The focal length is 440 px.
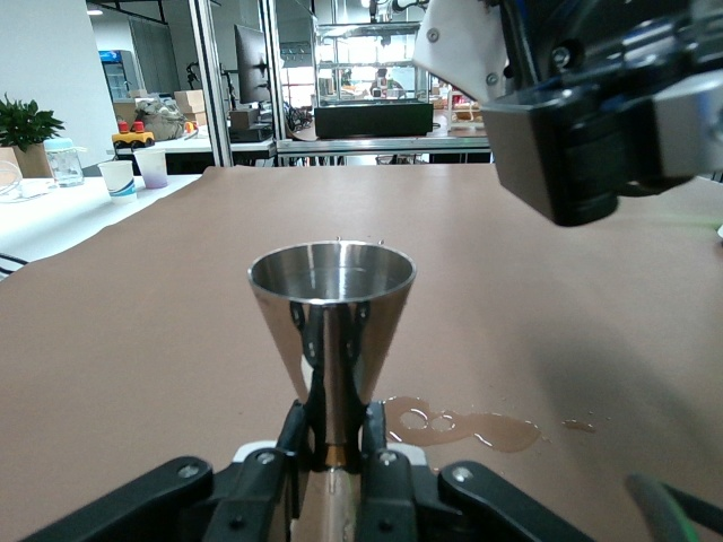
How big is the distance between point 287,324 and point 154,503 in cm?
5.0

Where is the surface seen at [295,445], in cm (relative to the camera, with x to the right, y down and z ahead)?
(-2.1, 5.1, 13.0)

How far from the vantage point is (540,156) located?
0.518 ft

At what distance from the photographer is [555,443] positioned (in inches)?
11.24

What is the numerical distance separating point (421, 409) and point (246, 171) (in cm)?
101.5

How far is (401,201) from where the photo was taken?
2.798 feet

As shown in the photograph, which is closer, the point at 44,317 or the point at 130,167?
the point at 44,317

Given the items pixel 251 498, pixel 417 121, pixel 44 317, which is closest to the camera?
pixel 251 498

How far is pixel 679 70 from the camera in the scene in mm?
144

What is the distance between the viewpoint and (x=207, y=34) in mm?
1074

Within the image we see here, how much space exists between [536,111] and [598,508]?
0.219m

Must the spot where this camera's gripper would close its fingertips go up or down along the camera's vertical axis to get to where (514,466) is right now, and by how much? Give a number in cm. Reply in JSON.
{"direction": "down", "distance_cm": 5.6}

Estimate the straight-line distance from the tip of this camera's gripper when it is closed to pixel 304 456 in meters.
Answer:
0.029

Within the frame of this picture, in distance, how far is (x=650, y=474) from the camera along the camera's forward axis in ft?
0.855

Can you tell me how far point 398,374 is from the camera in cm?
35.7

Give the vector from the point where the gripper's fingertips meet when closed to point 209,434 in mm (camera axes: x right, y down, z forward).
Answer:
(-98, 48, 138)

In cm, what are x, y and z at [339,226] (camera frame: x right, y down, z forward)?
(-4.2, -8.1, 72.3)

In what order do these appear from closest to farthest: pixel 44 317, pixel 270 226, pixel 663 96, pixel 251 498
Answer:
1. pixel 251 498
2. pixel 663 96
3. pixel 44 317
4. pixel 270 226

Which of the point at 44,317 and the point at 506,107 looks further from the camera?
the point at 44,317

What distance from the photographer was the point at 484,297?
47.7cm

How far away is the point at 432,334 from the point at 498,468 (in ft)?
0.516

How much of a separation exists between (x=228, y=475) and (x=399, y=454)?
0.048 m

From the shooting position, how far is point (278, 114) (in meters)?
1.769

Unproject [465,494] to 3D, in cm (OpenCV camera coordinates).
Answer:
(2.4, 5.1, 10.3)

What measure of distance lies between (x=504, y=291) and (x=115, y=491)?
44.1 centimetres

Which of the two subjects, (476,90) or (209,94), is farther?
(209,94)

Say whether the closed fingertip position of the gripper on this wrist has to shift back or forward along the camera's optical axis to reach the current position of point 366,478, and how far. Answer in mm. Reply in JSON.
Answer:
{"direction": "back", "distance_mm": 52}
